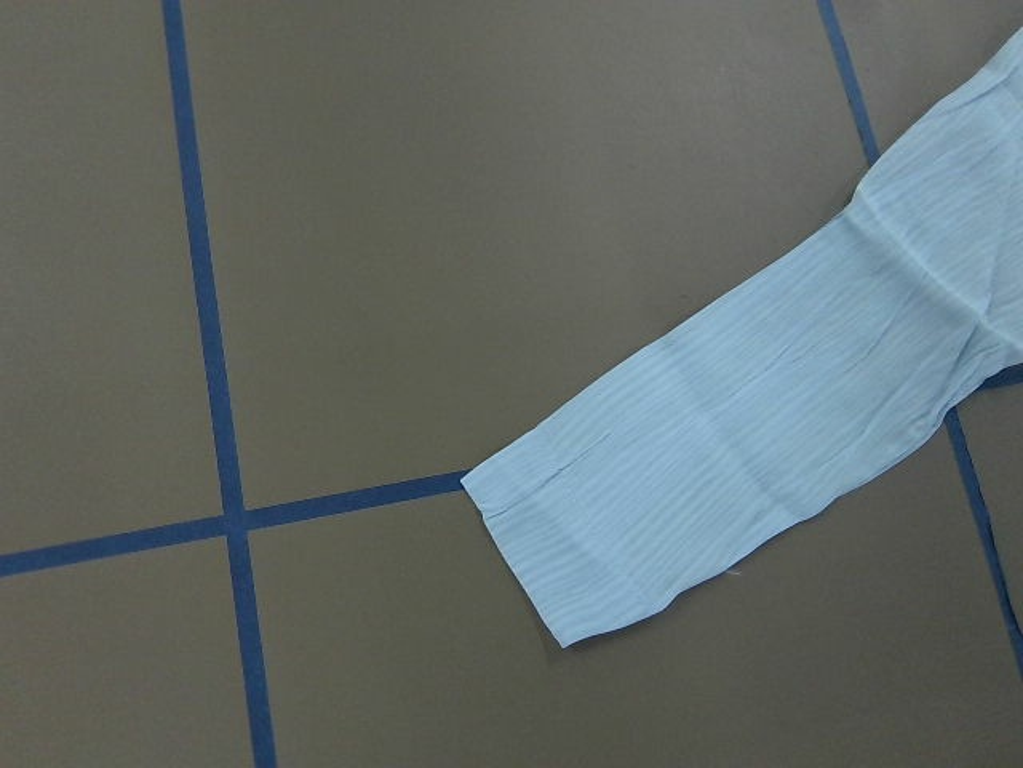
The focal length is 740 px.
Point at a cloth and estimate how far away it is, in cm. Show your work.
Position in the image: (822, 368)
Opposite edges: (747, 282), (892, 463)
Size in pixels = sqrt((892 - 747)^2 + (463 - 282)^2) = 232 px
Actual size ≈ 13.1 cm
Distance = focal length * actual size / size in pixels = 740 * 13.1 / 232 = 41.8 cm
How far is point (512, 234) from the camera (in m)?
0.420
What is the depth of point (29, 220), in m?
0.387
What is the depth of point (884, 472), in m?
0.420
